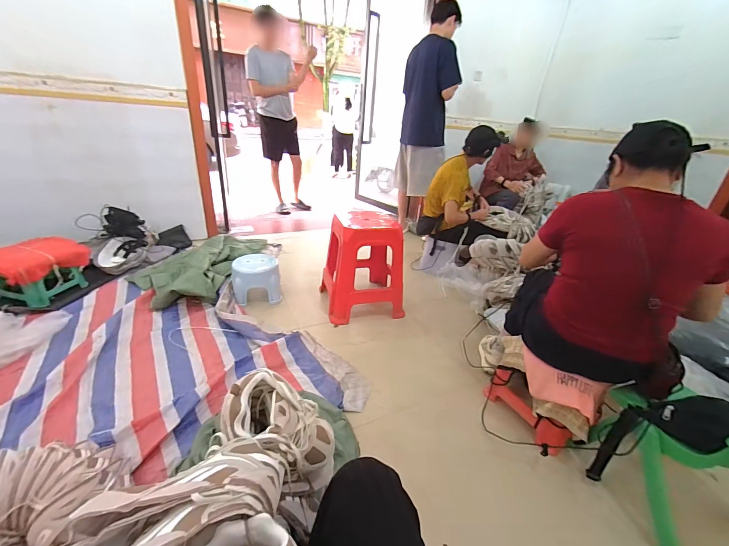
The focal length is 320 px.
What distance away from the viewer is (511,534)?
0.83 meters

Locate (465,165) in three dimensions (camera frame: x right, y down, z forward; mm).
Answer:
(633, -674, 1974)

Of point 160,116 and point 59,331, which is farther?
point 160,116

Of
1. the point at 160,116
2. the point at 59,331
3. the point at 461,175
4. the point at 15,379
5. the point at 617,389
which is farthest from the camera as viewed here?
the point at 160,116

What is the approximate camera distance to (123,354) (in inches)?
52.57

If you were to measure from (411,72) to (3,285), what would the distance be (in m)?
2.91

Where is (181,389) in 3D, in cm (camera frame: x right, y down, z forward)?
(-69.4, 44.1, 119.4)

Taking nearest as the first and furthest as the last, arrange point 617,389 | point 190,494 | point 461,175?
point 190,494
point 617,389
point 461,175

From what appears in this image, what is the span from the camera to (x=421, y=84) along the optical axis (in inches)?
93.80

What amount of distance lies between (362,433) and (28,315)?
1802 mm

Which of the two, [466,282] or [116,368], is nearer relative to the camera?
[116,368]

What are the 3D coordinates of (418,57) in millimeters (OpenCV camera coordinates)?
(413, -1661, 2434)

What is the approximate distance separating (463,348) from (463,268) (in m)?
0.72

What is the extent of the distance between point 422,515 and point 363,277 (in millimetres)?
1356

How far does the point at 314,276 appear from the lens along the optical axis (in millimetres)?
2131

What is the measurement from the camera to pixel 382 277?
78.81 inches

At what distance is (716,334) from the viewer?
4.363 ft

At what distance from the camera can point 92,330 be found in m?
1.48

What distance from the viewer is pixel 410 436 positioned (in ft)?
3.55

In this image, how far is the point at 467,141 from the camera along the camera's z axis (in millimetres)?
1945

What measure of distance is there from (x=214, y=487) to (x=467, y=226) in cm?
199.2

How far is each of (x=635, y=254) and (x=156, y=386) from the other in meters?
1.62
